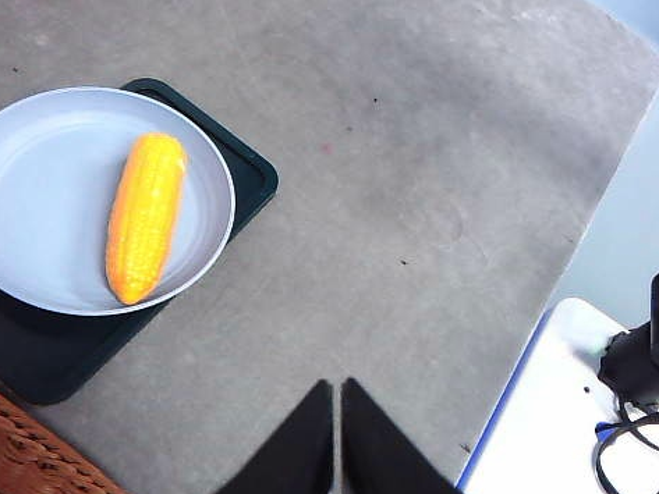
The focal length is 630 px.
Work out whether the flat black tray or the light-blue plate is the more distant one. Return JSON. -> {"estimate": "light-blue plate"}
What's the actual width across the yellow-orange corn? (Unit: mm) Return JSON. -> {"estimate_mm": 49}
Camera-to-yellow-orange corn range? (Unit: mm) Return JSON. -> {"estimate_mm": 470}
